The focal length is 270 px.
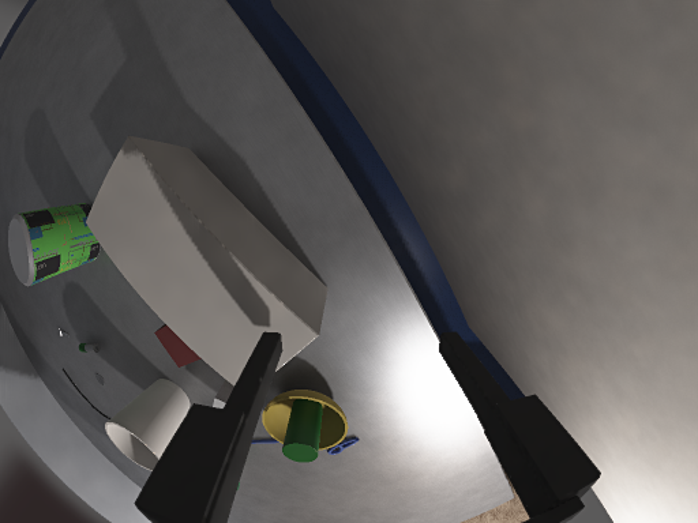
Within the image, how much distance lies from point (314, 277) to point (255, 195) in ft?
0.290

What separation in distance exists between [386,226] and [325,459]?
0.841 m

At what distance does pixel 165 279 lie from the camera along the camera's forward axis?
0.496ft

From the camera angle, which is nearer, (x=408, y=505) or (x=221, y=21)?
(x=221, y=21)

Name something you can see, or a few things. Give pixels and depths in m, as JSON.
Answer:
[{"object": "cup", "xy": [149, 422], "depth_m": 0.199}, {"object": "can", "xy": [56, 241], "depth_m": 0.155}, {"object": "box", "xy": [202, 258], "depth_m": 0.148}, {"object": "bowl", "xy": [282, 409], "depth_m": 0.274}, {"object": "cylinder", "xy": [303, 431], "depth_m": 0.221}, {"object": "battery", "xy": [89, 347], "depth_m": 0.253}]

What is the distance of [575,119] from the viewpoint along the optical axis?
0.130m

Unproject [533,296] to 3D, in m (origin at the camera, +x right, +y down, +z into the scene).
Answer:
(0.293, 0.055, 0.361)

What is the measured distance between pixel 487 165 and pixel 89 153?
0.504 meters

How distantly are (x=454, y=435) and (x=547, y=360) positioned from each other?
25.7 cm

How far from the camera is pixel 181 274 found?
150 mm

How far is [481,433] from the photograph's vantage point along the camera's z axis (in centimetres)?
30.2

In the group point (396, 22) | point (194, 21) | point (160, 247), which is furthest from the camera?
point (396, 22)

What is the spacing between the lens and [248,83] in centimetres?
19.6

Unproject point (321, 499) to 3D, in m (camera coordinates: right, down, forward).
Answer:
(-0.048, 0.412, 0.342)

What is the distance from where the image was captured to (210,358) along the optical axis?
166 millimetres

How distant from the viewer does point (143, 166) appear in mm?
132

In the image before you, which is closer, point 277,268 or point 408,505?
point 277,268

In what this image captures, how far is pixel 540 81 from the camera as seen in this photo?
0.139 metres
